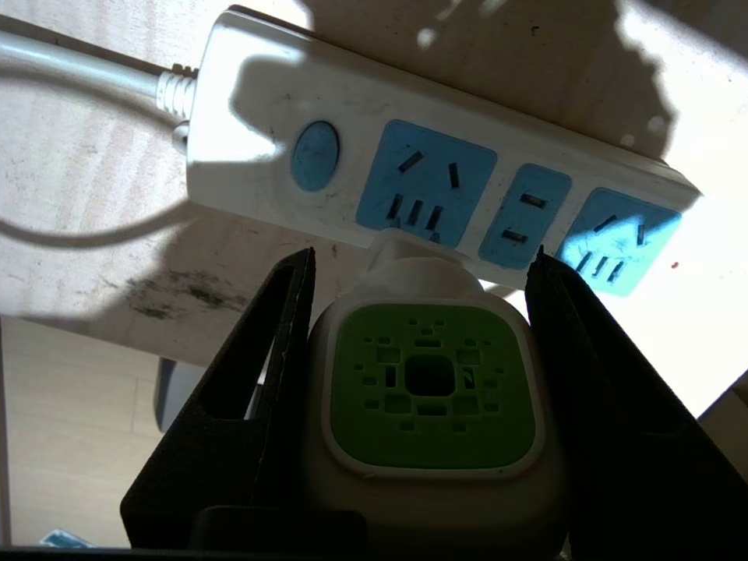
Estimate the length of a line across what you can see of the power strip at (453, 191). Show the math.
True size: about 15.3 cm
Endpoints: (195, 97), (651, 263)
Size in the image = sqrt((651 - 195)^2 + (263 - 97)^2) = 485 px
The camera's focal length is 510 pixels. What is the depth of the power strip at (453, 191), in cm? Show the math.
Distance = focal length * true size / size in the image = 510 * 15.3 / 485 = 16.1 cm
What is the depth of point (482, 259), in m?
0.162
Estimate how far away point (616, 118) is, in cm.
18.0
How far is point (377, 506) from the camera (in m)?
0.073
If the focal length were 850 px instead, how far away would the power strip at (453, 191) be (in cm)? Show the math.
Distance = focal length * true size / size in the image = 850 * 15.3 / 485 = 26.8 cm
